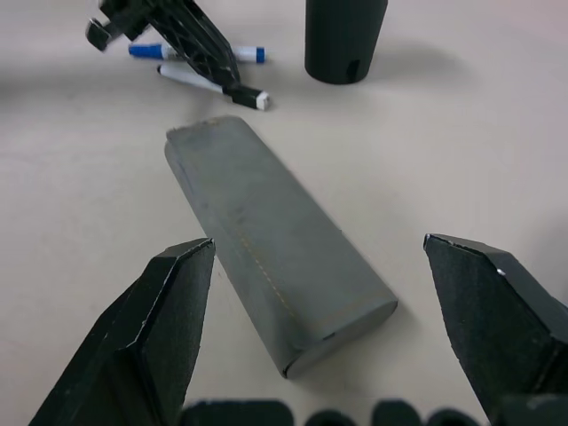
distance the closed case at (x=274, y=283) and the point at (x=28, y=303)

11.7 cm

Length of the straight line joining the point at (x=270, y=78) and the point at (x=22, y=161)?

18.5 cm

For this image, is the camera closer to the point at (x=280, y=382) or not, when compared with the point at (x=270, y=78)? (Y/N)

Y

Please tell me the depth of the closed case at (x=274, y=283) as seen from the camera.

13.2 cm

depth from camera for the point at (x=28, y=303)

15.8 cm

please estimate depth for the point at (x=345, y=286)

13.3 cm

Of the point at (x=271, y=159) and the point at (x=22, y=161), is the latter farther from the camera? (Y/N)

Y

